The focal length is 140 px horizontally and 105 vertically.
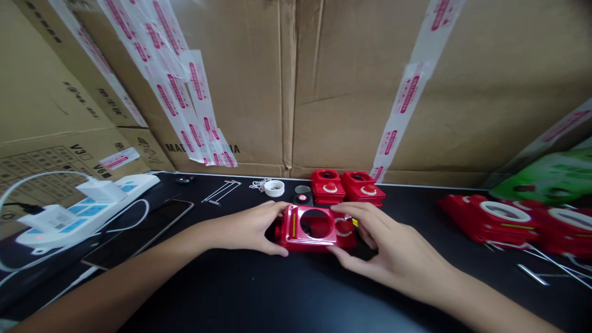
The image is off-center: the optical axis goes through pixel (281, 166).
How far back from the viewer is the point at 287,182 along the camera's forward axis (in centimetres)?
43.1

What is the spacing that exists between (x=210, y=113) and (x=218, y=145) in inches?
4.33

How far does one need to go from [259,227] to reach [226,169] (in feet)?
1.024

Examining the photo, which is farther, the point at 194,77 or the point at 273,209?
the point at 194,77

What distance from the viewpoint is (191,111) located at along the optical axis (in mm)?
351

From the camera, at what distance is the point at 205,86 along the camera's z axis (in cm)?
31.0

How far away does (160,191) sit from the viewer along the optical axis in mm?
407

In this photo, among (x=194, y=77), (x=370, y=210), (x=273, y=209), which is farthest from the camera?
(x=194, y=77)

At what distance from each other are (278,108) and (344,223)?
327mm

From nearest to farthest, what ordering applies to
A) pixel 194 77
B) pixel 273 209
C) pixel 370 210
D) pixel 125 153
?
pixel 370 210 < pixel 273 209 < pixel 194 77 < pixel 125 153

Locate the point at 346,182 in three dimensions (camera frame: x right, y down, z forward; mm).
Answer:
(169, 55, 375)

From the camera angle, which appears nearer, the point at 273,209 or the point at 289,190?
the point at 273,209

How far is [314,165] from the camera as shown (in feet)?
1.428

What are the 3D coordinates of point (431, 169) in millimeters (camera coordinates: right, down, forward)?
(417, 14, 403)

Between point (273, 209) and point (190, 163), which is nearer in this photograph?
point (273, 209)

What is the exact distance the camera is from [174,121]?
0.374 meters

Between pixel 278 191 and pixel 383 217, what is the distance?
0.235 metres

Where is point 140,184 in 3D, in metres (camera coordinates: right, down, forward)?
(-0.386, 0.067, 0.393)

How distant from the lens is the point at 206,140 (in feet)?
1.332

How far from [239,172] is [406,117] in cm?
48.0

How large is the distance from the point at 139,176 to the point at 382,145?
2.296 ft

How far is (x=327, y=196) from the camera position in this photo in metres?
0.345

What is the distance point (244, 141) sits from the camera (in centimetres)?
39.9
